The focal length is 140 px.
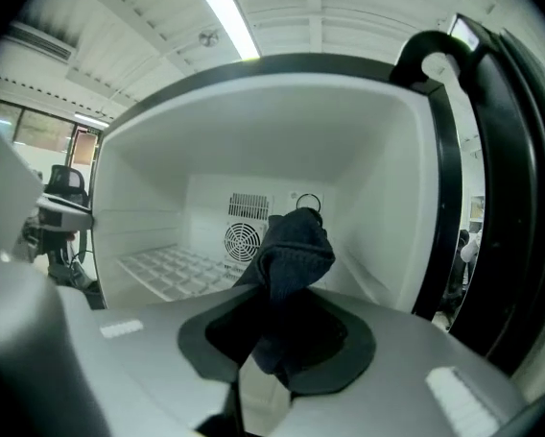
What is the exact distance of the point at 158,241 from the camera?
0.903 feet

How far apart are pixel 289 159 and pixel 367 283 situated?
0.160 metres

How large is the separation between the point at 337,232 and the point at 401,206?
15.2cm

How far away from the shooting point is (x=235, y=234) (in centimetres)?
29.1

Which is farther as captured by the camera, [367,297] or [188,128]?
[188,128]

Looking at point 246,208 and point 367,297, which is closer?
point 367,297

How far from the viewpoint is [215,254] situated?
1.041 feet

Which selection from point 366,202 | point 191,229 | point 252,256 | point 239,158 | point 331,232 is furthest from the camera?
point 191,229

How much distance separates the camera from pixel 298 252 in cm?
9.5

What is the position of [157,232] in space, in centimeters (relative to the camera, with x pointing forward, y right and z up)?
(27.2, -25.0, -3.2)

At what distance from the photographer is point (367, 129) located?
3.18 inches

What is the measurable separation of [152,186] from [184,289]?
213 mm

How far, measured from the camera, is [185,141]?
0.147 metres

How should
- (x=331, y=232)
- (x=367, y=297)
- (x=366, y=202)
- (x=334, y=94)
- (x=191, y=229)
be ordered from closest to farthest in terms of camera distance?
(x=334, y=94) → (x=367, y=297) → (x=366, y=202) → (x=331, y=232) → (x=191, y=229)

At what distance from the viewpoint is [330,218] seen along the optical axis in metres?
0.249

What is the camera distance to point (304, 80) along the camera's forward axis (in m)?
0.059

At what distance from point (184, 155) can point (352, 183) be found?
0.787 feet

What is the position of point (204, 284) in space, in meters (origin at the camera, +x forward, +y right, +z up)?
(0.195, -0.100, -0.098)

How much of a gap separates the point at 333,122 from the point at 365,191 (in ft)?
0.216

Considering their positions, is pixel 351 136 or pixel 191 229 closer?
pixel 351 136

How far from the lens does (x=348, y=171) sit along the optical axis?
0.539 feet

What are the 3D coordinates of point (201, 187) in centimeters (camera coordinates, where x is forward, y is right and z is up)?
(32.2, -17.0, 7.2)

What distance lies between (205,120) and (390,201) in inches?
6.02
